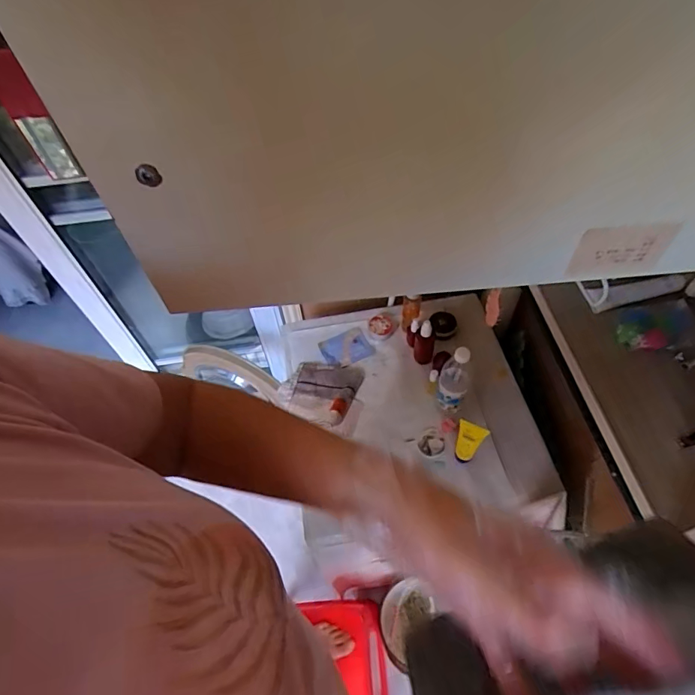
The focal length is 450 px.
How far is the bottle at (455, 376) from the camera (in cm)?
100.1
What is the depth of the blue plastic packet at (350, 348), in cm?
121.4
